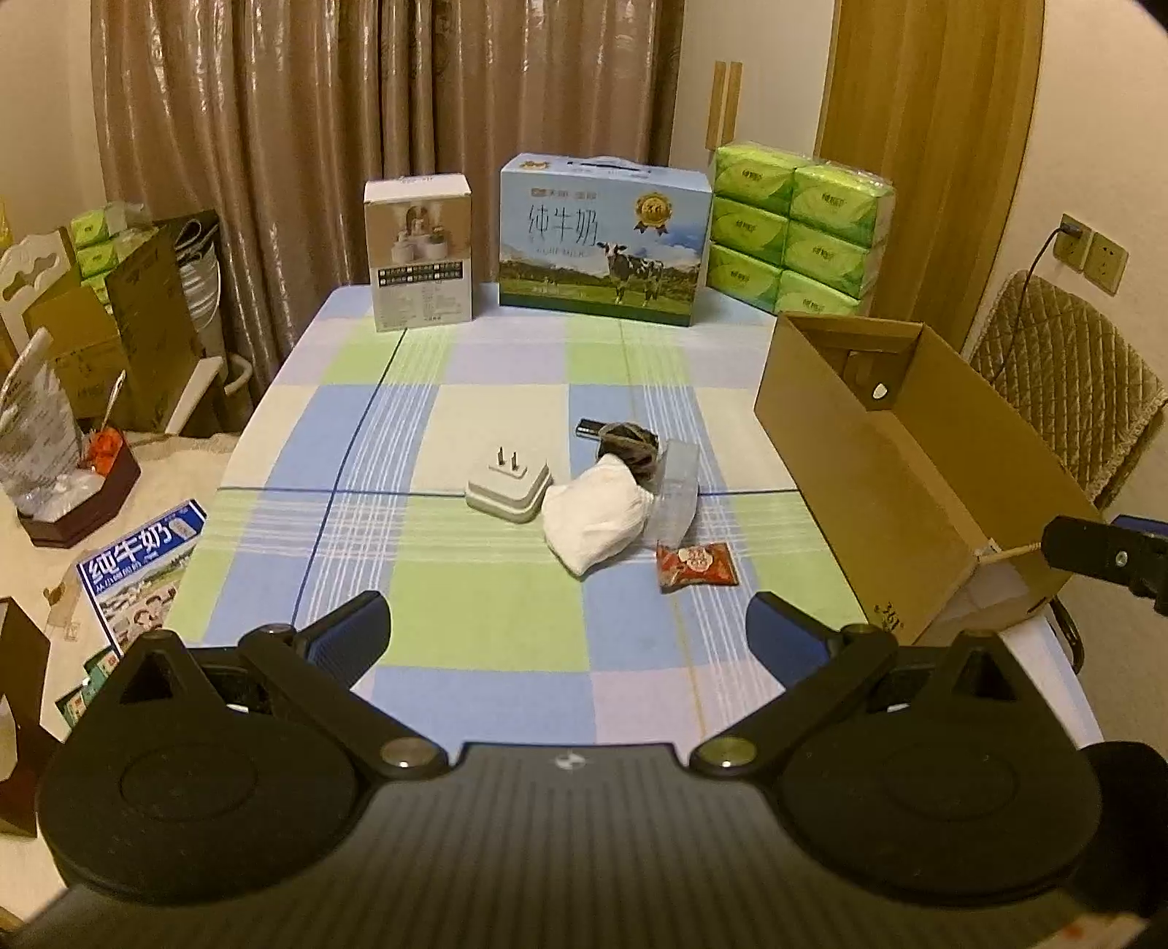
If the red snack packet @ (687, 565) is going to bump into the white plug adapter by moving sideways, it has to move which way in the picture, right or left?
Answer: Left.
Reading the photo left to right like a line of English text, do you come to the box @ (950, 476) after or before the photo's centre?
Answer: After.
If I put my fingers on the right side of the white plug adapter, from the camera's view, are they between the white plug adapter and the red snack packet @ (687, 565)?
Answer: Yes.
